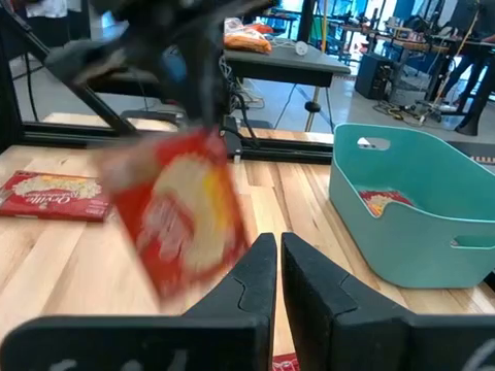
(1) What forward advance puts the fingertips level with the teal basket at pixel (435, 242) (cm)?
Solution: 22.0cm
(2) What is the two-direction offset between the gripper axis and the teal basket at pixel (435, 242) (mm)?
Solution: Right 190mm; down 127mm
